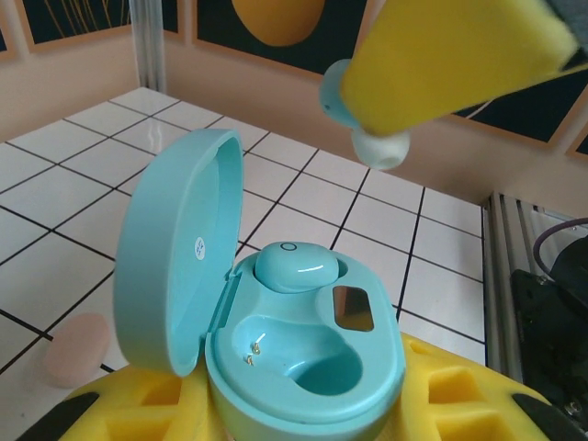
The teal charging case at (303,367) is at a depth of 7 cm.
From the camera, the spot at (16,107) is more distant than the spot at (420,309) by 12 cm.
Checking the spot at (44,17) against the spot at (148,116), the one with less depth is the spot at (44,17).
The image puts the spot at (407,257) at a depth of 49 cm.
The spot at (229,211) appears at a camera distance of 10 cm.
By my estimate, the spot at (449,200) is 61 cm from the camera.
